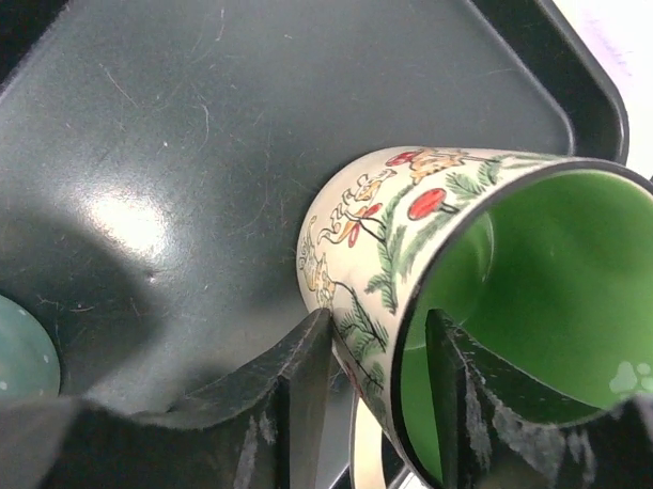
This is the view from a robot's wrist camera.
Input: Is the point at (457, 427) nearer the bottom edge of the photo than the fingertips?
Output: Yes.
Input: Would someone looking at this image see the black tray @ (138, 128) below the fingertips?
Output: No.
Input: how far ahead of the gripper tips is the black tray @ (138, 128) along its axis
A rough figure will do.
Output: 3 in from the fingertips.
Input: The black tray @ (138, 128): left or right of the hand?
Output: Hmm, left.
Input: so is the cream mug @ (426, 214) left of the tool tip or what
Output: no
